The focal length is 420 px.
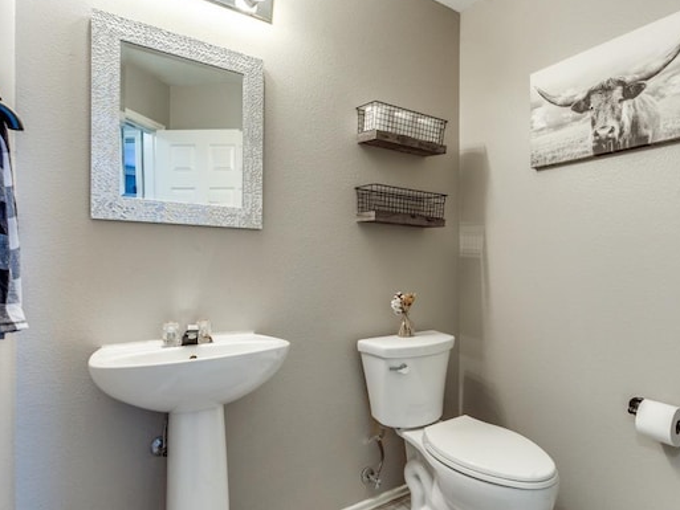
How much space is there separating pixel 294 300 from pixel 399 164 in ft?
2.66

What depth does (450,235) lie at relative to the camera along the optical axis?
211cm

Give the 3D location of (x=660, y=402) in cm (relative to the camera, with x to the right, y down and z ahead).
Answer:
(109, 50, 133)

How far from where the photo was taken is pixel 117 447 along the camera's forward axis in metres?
1.37

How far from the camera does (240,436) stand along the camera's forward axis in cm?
156

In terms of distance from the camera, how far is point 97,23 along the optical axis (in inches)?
53.1

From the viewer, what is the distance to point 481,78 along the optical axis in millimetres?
2035

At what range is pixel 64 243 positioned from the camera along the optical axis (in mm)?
1315

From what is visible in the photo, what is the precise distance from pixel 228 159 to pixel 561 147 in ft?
4.28

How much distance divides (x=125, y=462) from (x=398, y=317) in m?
1.18

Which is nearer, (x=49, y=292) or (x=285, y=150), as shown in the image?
(x=49, y=292)

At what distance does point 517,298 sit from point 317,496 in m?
1.21

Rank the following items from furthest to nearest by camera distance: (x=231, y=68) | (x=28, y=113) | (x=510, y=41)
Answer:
(x=510, y=41) > (x=231, y=68) > (x=28, y=113)

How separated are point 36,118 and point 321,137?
93cm

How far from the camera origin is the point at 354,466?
1818mm

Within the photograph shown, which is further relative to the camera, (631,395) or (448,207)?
(448,207)

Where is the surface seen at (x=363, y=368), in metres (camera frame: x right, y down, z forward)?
(0.11, 0.50, 1.81)

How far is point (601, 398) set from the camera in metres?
1.51

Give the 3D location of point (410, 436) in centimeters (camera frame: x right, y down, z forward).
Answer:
(29, 75, 169)

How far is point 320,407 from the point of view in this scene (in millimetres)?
1733

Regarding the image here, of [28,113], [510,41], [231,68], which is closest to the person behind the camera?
[28,113]

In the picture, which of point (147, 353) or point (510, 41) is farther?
point (510, 41)

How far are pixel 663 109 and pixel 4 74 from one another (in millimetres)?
1978
